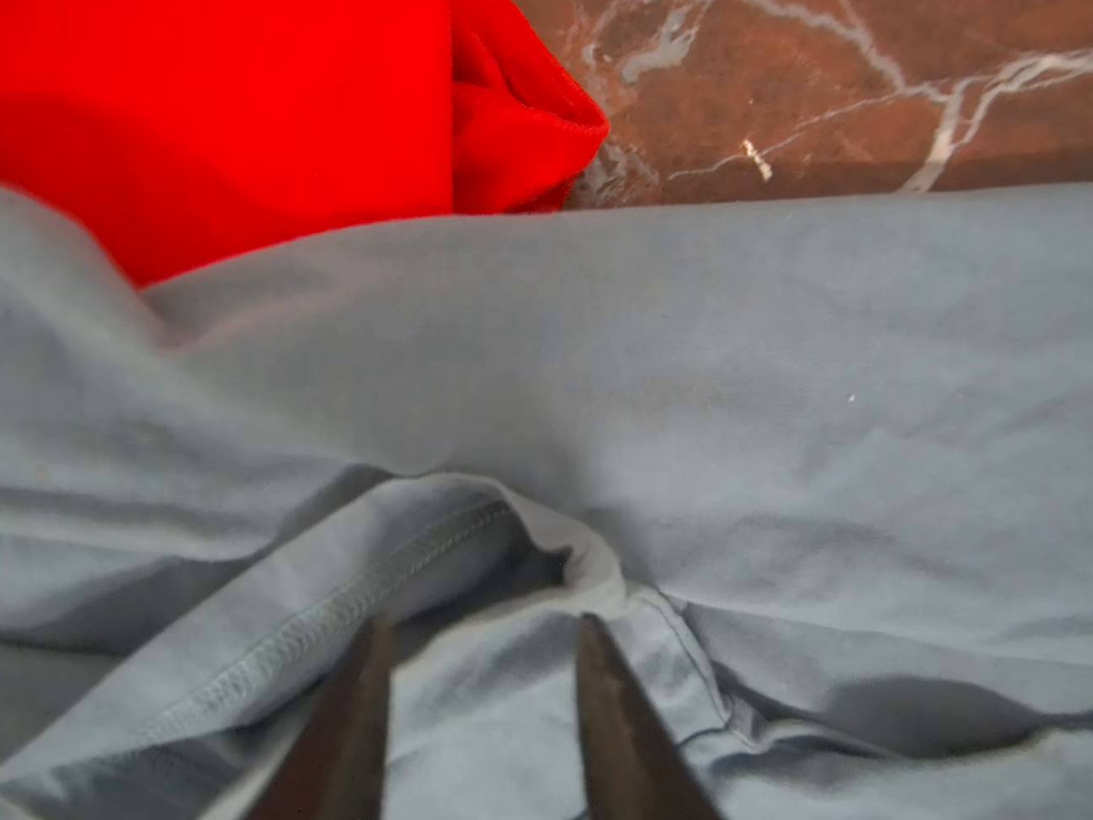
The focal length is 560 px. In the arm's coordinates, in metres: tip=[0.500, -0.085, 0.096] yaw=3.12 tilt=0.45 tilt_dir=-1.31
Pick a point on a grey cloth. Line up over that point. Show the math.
Grey cloth: at (889, 448)
Where the gripper would land: (511, 493)
Gap right in the image ≈ 0.101 m
Gap up in the image ≈ 0.020 m
Image right, in the arm's axes = (cos(yaw), sin(yaw)) = (cos(3.12), sin(3.12)) = (-1.000, 0.022)
Image up, in the arm's axes = (-sin(yaw), cos(yaw)) = (-0.022, -1.000)
Move = gap right × image right + gap up × image up = 0.101 × (-1.000, 0.022) + 0.020 × (-0.022, -1.000) = (-0.101, -0.018) m
Goal = tip + move = (0.500, -0.085) + (-0.101, -0.018) = (0.399, -0.103) m
Distance to move = √((-0.101)² + (-0.018)²) = 0.103 m
Lined up already (within 0.02 m)? 0.103 ≥ 0.02, so no
